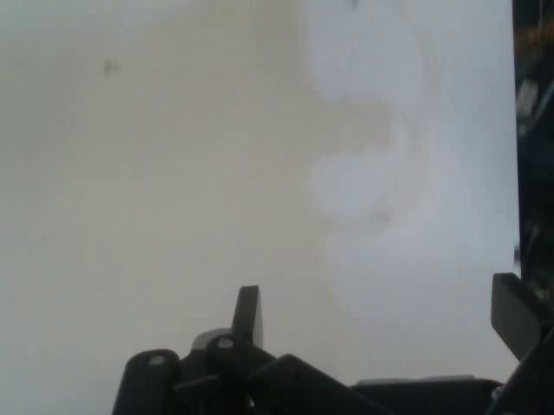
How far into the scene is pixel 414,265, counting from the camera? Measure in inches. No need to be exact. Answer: 15 in
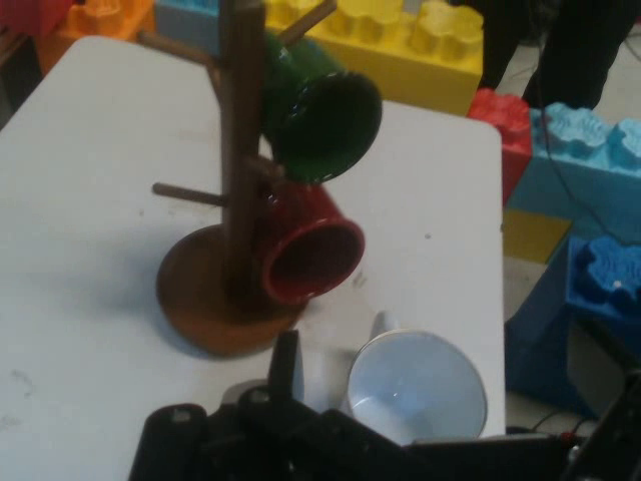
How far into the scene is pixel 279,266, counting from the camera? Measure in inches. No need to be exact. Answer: 22 in
